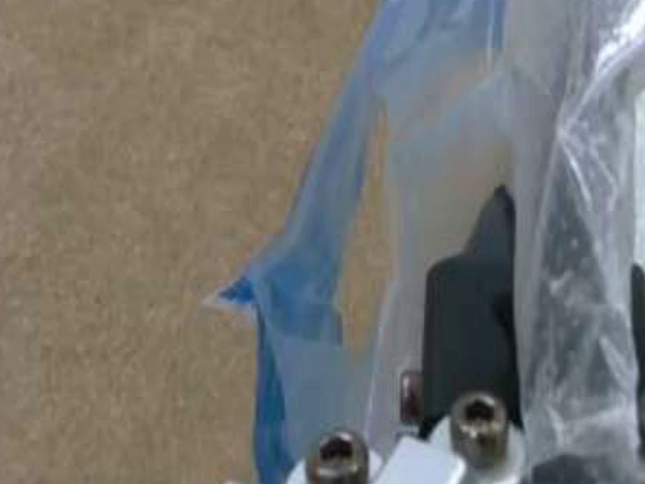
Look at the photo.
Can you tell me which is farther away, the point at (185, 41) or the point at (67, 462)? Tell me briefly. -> Probably the point at (185, 41).
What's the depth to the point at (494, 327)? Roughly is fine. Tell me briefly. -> Maybe 119 millimeters.
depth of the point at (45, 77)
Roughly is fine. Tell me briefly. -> Its depth is about 500 millimeters.
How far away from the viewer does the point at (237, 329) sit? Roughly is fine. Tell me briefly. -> About 459 millimeters.
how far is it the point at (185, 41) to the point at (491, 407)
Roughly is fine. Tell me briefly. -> It comes to 447 millimeters.
